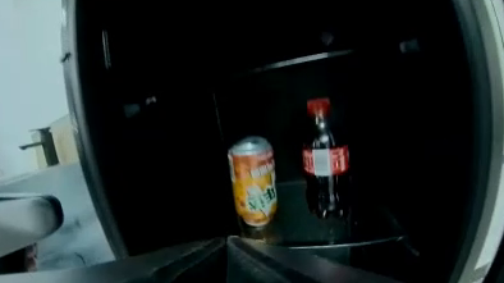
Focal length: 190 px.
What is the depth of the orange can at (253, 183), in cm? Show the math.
True span ≈ 6.3 cm
Opposite edges: (231, 186), (276, 181)
Apparent span = √((276 - 231)² + (186 - 181)²) = 45 px
Depth = focal length · true span / apparent span = 190 · 6.3 / 45 = 26.6 cm
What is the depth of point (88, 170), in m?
0.19
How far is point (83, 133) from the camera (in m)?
0.18
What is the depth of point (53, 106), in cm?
79.5
